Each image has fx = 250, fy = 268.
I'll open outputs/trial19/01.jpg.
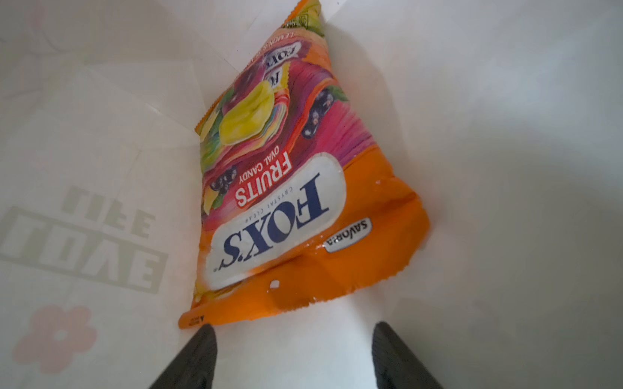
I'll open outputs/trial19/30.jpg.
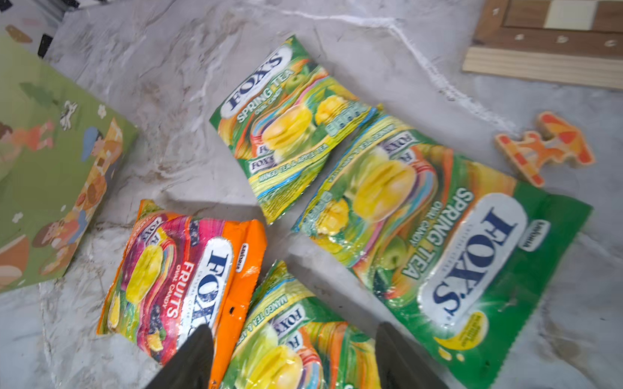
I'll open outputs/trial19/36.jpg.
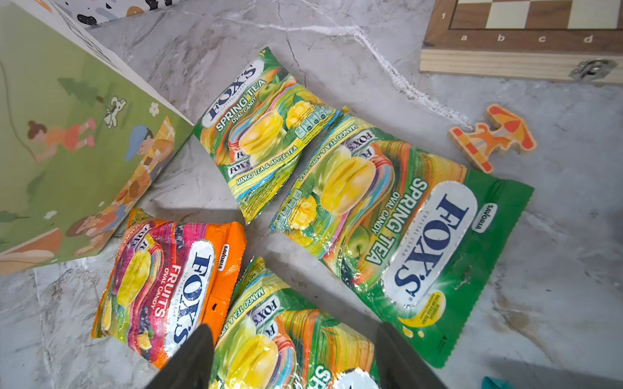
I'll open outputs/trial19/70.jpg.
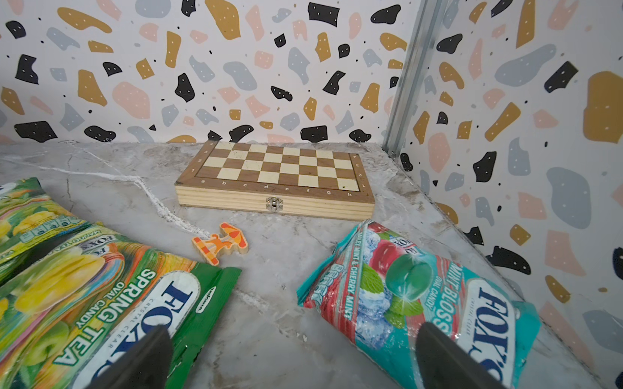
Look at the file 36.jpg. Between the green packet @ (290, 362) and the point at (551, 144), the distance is 25.0 centimeters.
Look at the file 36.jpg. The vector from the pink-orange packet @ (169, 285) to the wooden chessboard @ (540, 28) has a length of 36.8 centimeters.
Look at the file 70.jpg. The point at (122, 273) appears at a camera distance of 18.8 centimeters.
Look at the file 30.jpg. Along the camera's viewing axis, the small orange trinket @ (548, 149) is 19.7 centimeters out.
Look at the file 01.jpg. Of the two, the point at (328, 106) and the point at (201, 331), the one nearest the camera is the point at (201, 331).
